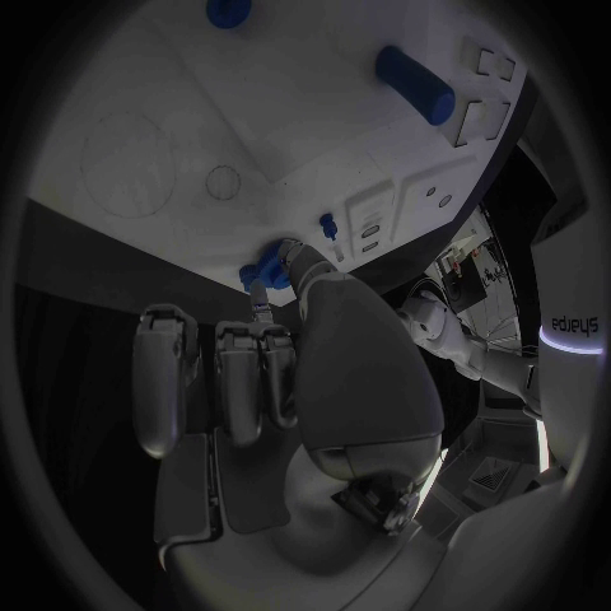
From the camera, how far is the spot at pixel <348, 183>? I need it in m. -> 0.131
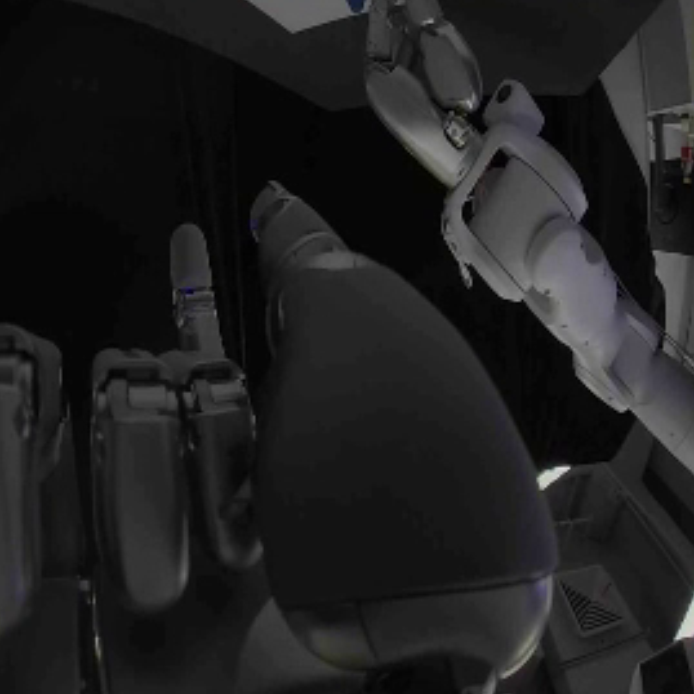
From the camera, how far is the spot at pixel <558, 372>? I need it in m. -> 1.234
